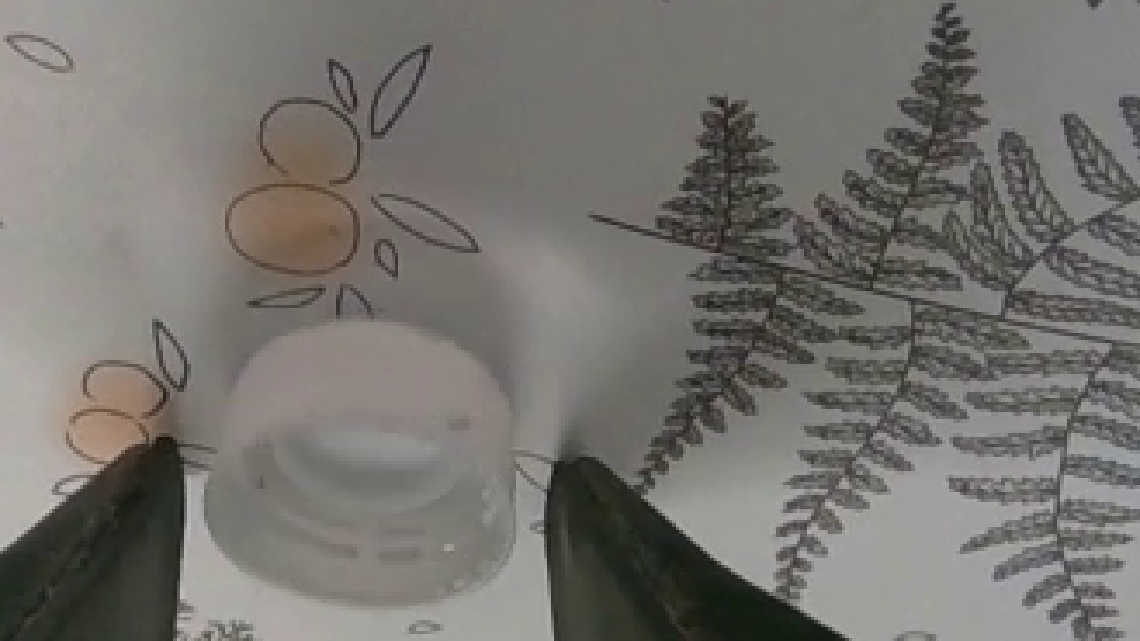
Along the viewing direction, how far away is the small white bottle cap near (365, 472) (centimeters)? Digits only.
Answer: 14.4
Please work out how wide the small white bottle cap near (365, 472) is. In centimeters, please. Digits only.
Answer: 3.1
